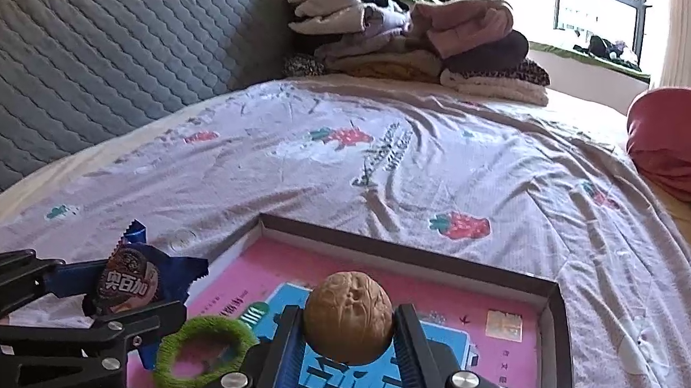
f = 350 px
> Swinging the camera to the right, is the packet at pixel x=134, y=282 lost from view later or earlier than the middle of the current shot?
earlier
> Which direction, left or right, is a sideways-moving arm going if it passes over the packet at pixel x=134, y=282 before the walnut?
right
> Would cropping away the right half of the photo leave the part of the box at pixel x=552, y=288 in it?
no
> If the walnut is ranked as more distant from the camera than the packet at pixel x=134, y=282, is that ranking correct or wrong?
wrong
